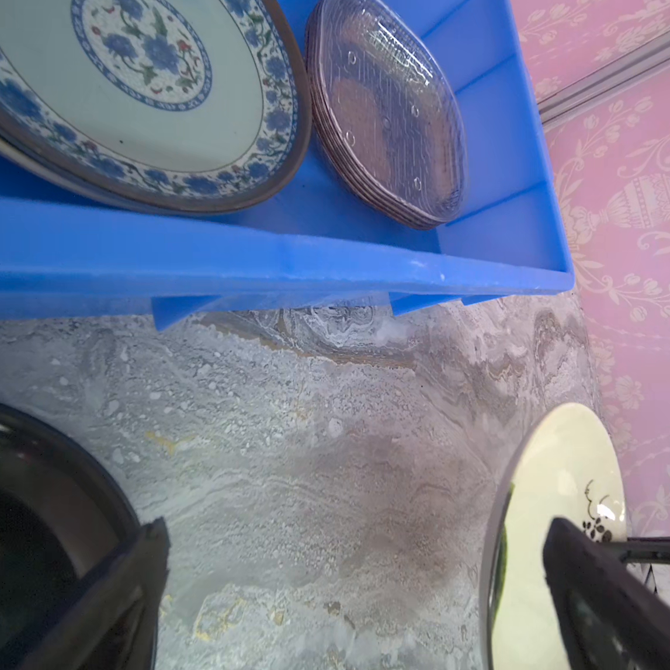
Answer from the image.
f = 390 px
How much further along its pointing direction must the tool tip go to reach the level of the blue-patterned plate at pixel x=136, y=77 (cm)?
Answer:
approx. 12.1 centimeters
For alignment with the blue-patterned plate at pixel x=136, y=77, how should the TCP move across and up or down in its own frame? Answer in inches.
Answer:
left 3.5 inches, up 3.8 inches
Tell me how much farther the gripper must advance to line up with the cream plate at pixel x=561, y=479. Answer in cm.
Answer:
approx. 10.4 centimeters
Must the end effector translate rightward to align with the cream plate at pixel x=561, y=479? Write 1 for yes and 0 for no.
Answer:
1
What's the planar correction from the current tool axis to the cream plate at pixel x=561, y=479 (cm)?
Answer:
right 12.1 centimeters, down 9.7 centimeters
